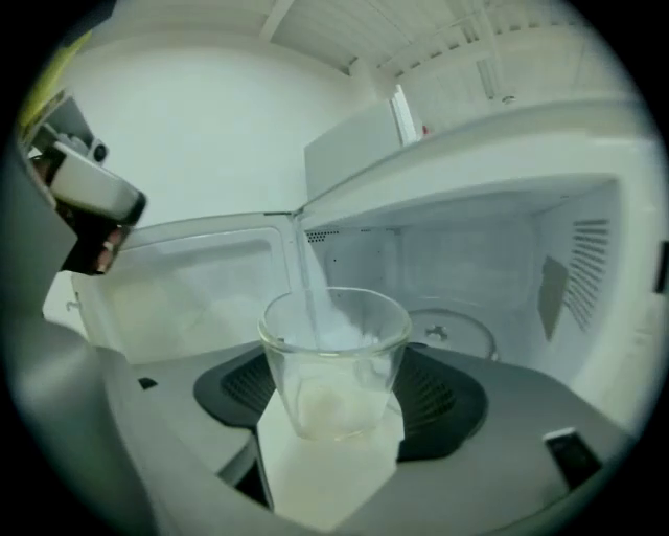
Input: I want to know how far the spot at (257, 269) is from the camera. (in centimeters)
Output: ~19 centimeters
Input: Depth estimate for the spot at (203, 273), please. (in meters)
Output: ~0.15 meters
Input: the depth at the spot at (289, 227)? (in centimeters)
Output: ~21 centimeters
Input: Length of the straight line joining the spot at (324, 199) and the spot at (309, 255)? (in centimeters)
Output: ~9 centimeters
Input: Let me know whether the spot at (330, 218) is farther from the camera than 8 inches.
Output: no
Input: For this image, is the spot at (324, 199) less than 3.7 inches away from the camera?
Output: no
